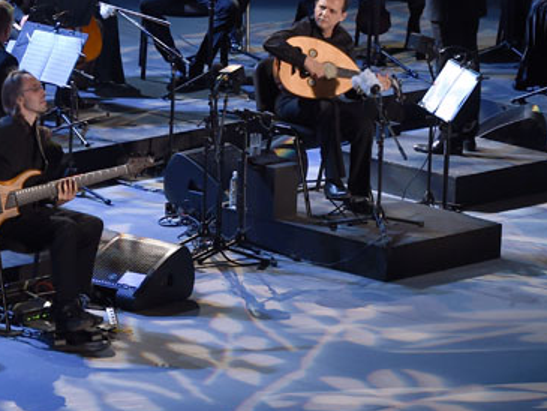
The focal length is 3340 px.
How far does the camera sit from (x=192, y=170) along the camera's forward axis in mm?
17371

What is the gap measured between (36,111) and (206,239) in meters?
2.58

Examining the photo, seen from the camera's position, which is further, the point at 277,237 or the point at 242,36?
the point at 242,36

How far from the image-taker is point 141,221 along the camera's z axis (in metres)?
17.9

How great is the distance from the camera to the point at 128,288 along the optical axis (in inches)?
599

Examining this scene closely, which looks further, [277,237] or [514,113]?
[514,113]

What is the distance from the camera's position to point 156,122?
66.5 ft

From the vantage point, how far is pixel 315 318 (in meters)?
15.2

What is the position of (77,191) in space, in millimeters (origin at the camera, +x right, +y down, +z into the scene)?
(-861, -62, 14657)

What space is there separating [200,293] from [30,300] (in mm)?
1307

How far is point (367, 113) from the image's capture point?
688 inches

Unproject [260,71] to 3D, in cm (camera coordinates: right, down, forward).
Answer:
(-7, -70, 1754)

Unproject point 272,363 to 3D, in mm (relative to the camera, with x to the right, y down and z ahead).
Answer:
(-6, 662, 14035)

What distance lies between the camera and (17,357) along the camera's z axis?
14.0 meters

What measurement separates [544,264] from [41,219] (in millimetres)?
3460

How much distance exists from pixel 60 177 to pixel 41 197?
801 mm

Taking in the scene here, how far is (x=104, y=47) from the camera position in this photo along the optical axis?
21705 mm

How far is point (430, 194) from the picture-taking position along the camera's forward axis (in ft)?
61.2

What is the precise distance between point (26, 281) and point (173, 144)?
15.1ft

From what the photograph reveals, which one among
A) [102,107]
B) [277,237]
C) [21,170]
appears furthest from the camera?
[102,107]

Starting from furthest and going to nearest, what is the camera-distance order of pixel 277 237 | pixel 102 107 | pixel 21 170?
1. pixel 102 107
2. pixel 277 237
3. pixel 21 170

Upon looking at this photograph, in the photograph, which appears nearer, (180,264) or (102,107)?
(180,264)

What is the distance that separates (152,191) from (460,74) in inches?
114
